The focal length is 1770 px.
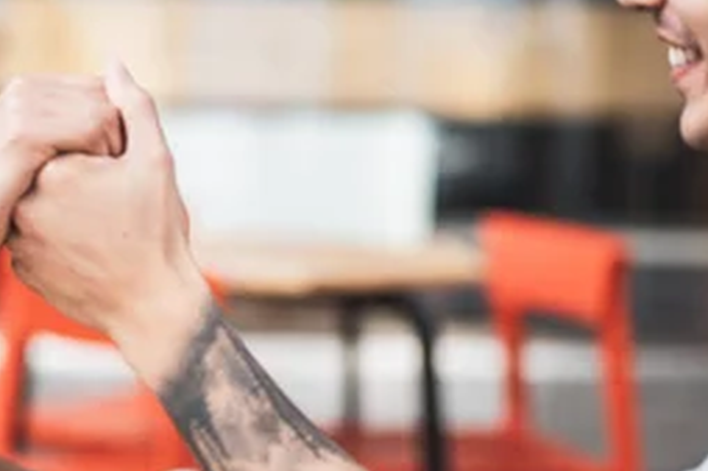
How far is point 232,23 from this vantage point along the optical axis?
6.73 metres

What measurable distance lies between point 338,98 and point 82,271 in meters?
5.52

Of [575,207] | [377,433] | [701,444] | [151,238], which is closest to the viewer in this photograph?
[151,238]

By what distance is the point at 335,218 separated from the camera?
22.5 feet

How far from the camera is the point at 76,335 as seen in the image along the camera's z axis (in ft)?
11.5

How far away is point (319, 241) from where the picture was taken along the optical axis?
4.44 meters

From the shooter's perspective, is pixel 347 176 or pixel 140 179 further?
pixel 347 176

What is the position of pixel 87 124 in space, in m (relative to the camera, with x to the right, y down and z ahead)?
(-0.21, -0.09, 1.41)

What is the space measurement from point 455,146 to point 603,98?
0.58m

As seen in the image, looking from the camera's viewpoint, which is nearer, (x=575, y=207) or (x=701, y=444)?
(x=701, y=444)

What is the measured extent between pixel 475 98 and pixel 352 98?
0.47 meters

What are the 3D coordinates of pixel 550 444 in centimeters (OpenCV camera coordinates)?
(39, 42, 362)

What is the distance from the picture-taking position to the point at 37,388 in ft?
21.3

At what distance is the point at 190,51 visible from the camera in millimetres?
6733

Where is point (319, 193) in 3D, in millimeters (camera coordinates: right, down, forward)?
(-134, -160, 6811)

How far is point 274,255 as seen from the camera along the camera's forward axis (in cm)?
396

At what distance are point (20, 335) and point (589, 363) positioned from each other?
141 inches

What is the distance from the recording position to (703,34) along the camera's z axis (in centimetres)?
124

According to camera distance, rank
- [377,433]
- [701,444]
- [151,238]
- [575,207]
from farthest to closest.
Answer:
[575,207] > [701,444] > [377,433] > [151,238]

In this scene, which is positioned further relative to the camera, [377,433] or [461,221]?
[461,221]

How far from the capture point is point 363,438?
360 cm

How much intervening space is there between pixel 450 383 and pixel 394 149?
92 centimetres

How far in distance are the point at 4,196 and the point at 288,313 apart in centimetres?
561
